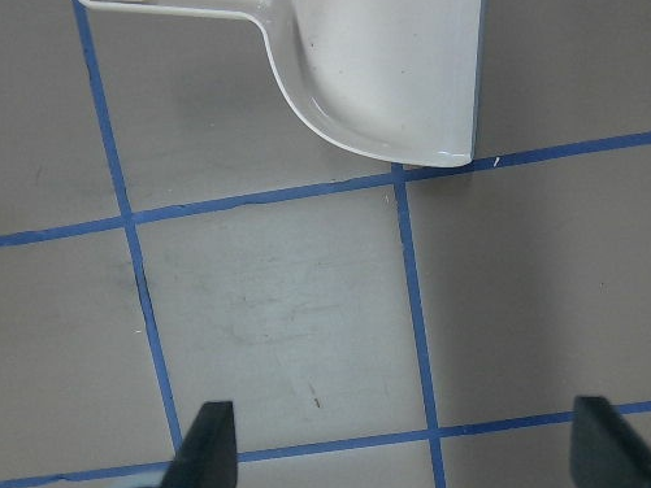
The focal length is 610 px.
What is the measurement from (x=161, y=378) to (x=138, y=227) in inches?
5.51

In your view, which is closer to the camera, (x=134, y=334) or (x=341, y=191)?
(x=341, y=191)

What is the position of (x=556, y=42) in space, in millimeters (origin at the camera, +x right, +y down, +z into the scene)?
(185, -162, 480)

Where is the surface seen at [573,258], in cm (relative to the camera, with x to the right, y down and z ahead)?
(21.2, 1.3, 50.7)

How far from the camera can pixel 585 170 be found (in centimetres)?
49.4

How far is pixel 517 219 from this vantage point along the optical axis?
0.51 meters

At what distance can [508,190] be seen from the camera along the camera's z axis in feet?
1.65

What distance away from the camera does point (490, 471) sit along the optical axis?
0.55 meters

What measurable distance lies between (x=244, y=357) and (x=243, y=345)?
0.01 meters

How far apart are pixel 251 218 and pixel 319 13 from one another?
177mm

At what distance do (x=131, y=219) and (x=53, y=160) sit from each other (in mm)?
82

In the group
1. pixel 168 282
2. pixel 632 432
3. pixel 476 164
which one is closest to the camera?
pixel 632 432

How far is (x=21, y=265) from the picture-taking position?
556mm

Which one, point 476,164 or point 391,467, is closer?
point 476,164

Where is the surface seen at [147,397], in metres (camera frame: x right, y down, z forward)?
(-0.164, 0.143, 0.567)

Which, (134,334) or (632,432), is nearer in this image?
(632,432)

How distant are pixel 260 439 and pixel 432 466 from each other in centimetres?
16.1

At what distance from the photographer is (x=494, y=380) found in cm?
53.3

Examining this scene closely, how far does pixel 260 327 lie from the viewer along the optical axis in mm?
545

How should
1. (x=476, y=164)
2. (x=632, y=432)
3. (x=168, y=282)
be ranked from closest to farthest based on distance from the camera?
(x=632, y=432), (x=476, y=164), (x=168, y=282)

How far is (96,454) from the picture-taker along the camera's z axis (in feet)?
1.91

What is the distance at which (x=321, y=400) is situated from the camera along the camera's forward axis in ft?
1.81

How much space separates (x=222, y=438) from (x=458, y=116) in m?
0.41
